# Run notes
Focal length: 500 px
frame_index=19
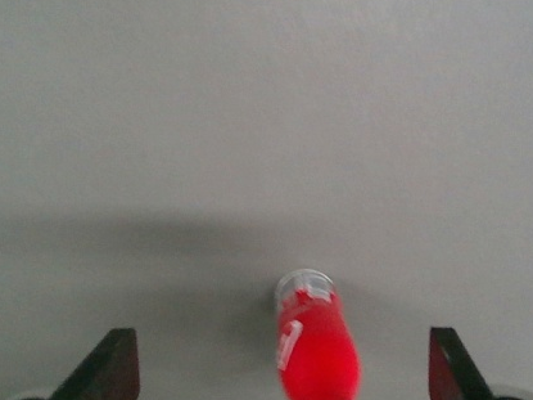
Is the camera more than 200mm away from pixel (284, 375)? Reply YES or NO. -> YES.
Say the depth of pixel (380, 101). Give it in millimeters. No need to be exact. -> 385
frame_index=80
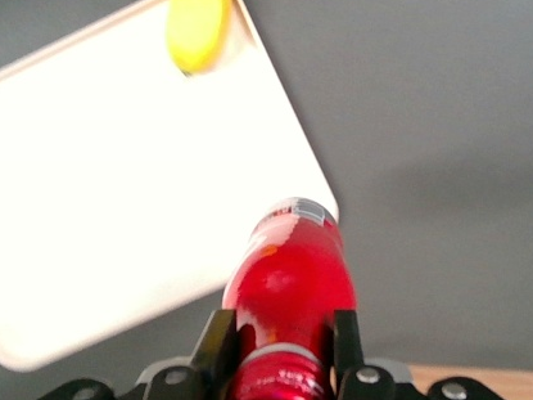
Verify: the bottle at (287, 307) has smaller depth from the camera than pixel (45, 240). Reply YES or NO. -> YES.
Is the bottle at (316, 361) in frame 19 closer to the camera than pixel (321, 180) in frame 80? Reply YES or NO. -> YES.
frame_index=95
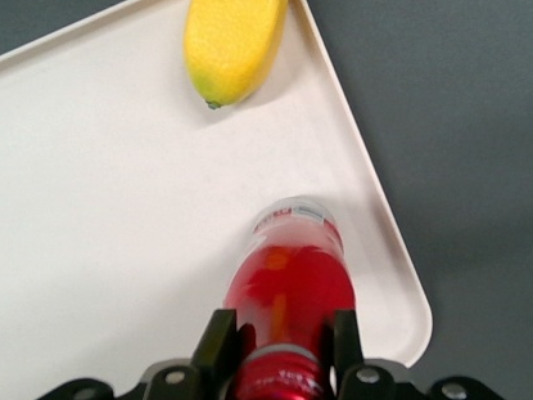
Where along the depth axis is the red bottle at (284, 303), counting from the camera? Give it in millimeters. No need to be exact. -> 155
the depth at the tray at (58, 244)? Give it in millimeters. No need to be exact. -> 317
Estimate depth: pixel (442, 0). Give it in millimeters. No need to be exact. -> 277
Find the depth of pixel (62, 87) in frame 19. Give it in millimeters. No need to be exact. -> 378
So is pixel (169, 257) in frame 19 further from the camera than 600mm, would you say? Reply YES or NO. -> NO.
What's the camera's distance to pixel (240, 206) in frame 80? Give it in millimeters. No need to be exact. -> 477
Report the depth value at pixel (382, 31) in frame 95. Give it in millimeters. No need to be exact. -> 282
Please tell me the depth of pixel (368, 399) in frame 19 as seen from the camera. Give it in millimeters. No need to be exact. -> 445
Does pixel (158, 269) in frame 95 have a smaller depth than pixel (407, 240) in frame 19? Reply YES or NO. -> YES.
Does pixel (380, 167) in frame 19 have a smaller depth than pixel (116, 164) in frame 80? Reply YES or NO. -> YES.
